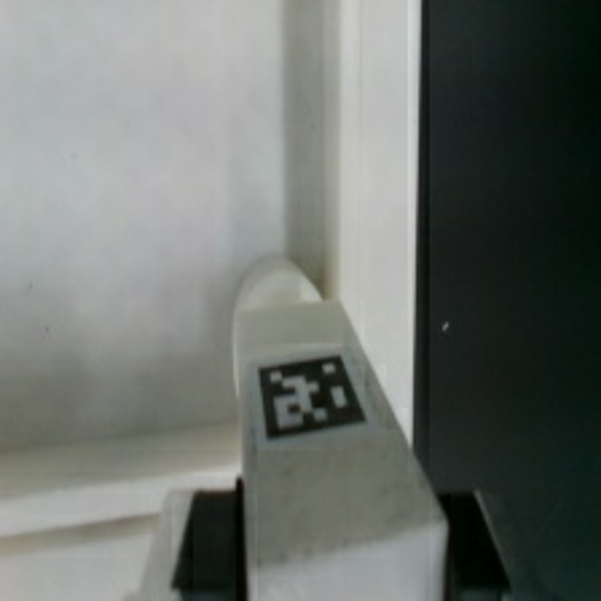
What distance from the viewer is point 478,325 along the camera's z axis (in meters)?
0.183

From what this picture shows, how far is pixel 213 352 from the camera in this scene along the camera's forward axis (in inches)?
6.19

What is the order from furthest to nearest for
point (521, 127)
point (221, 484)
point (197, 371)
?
1. point (521, 127)
2. point (197, 371)
3. point (221, 484)

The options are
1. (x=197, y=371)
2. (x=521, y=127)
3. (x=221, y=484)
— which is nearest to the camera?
(x=221, y=484)

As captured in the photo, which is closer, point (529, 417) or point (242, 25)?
point (242, 25)

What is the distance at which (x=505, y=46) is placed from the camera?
17.4 centimetres

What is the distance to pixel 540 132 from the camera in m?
0.181

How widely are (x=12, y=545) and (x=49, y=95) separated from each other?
80 mm

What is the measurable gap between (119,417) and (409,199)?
11.0 centimetres

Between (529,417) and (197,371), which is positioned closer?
(197,371)

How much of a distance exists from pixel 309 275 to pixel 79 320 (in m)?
0.082

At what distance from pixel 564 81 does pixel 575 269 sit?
0.047 m

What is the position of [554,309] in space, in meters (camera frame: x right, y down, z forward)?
(0.111, 0.004, 0.190)

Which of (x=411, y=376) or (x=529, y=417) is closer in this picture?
(x=411, y=376)

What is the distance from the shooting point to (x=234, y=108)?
5.96 inches

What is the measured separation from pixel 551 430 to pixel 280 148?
5.66 inches

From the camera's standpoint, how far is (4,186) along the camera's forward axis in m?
0.138

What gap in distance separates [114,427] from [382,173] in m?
0.107

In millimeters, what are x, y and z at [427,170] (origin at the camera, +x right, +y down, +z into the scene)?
(50, -29, 172)

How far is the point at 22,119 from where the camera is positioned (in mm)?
138

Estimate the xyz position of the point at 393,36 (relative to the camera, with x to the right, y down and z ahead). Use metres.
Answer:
(0.028, -0.046, 0.135)

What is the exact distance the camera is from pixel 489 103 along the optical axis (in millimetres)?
175

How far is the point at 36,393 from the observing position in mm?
146
